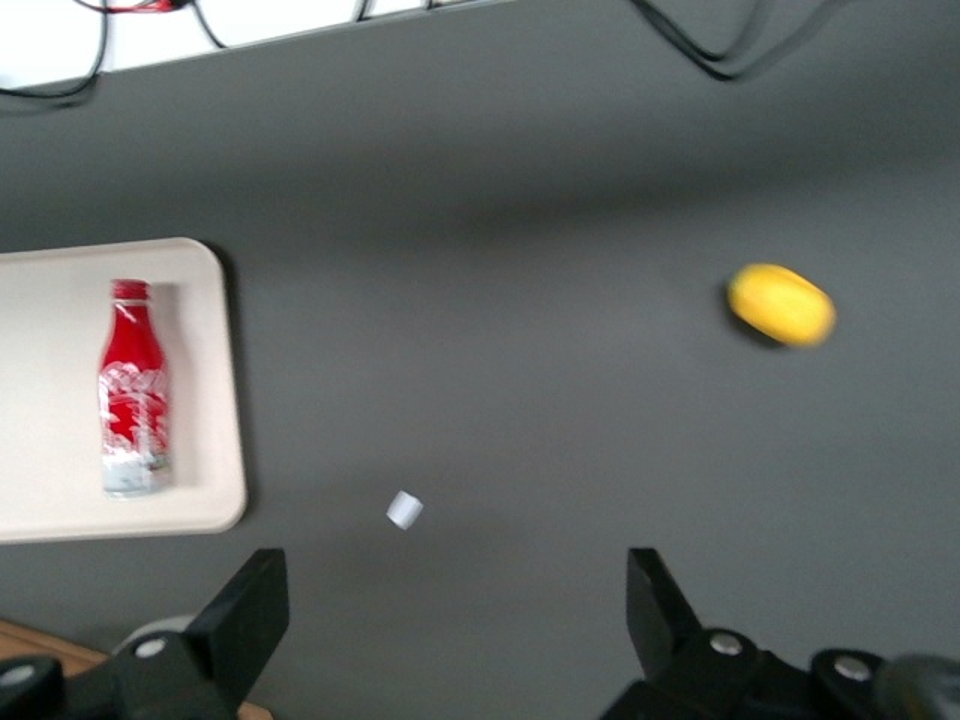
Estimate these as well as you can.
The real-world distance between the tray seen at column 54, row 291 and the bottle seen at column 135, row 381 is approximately 145 millimeters.
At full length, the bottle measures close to 192 millimeters.
